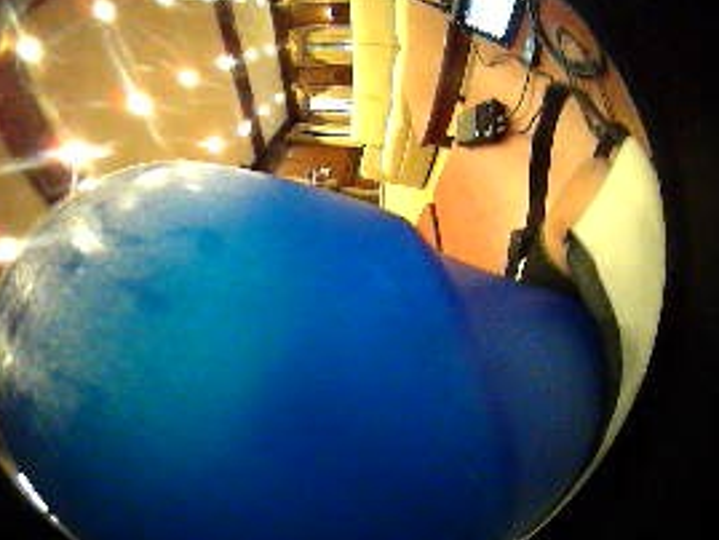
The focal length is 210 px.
**Distance of the spot at (482,249) from the lens? No need to be exact. Say it as you would aloud.**
Three hundred forty-nine millimetres.

**I'm trying to tell which is farther from the camera, the spot at (391,169) or the spot at (455,169).**
The spot at (391,169).

**Range to the spot at (469,231)? No need to be exact. Say it as you would aloud.**
Four hundred one millimetres.

**how far away is the spot at (477,201) from the camera in this shot
No need to be exact. Say it as you would aloud.**
Three hundred seventy-six millimetres.

**Taking 500 millimetres as the threshold, is the spot at (485,145) beyond it from the camera? Return a boolean.**
False

**i need the depth for the spot at (485,169)
No need to be exact. Say it as you would aloud.**
Three hundred forty-four millimetres.

